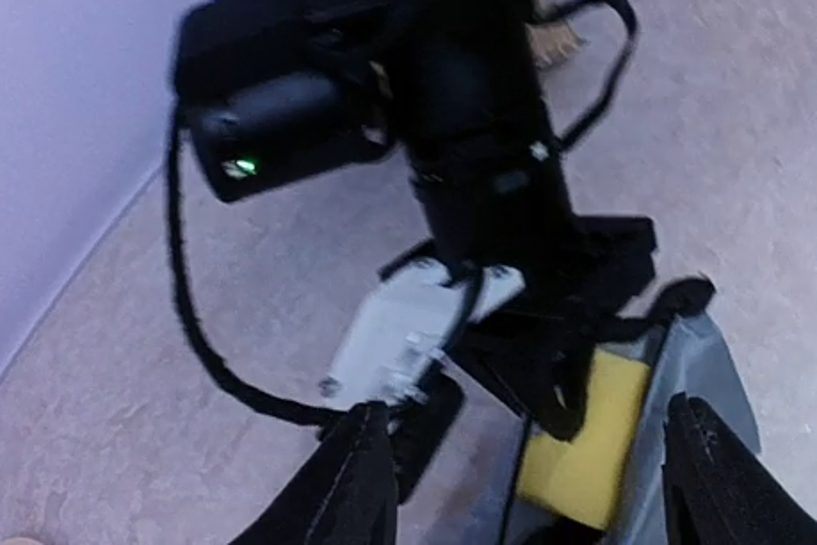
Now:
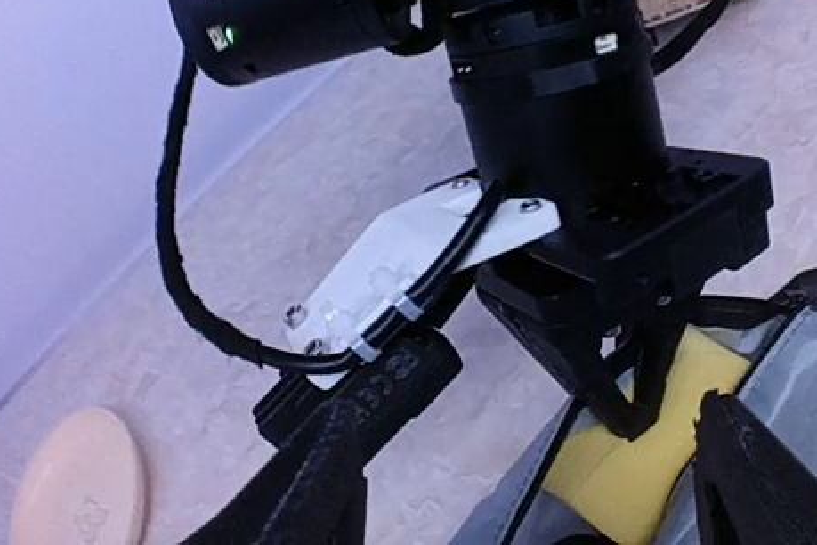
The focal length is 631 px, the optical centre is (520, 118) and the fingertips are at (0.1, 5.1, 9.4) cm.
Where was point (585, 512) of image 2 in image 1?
[555, 505]
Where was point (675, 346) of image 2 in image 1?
[588, 362]
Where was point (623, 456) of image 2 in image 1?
[570, 455]
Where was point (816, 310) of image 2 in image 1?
[685, 317]
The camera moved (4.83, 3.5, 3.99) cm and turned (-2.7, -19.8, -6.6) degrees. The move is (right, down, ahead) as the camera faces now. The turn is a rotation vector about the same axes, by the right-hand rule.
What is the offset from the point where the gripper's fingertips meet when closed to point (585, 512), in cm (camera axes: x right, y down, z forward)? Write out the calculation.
Match in image 1: (555, 505)
Lens distortion: too large to triangulate
Depth ~ 19.1 cm
Right of the camera ~ 2.3 cm
Down from the camera ~ 13.8 cm
From the fingertips = (right, down, depth) - fingertips = (2.3, 13.8, 19.1) - (0.1, 5.1, 9.4) = (2.2, 8.7, 9.7) cm
If I closed now, would that point be between the fingertips? no
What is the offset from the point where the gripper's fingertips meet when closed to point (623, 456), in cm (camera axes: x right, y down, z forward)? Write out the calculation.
Match in image 1: (570, 455)
Lens distortion: too large to triangulate
Depth ~ 19.7 cm
Right of the camera ~ 3.6 cm
Down from the camera ~ 11.8 cm
From the fingertips = (right, down, depth) - fingertips = (3.6, 11.8, 19.7) - (0.1, 5.1, 9.4) = (3.5, 6.7, 10.3) cm
If I closed now, would that point be between the fingertips? no
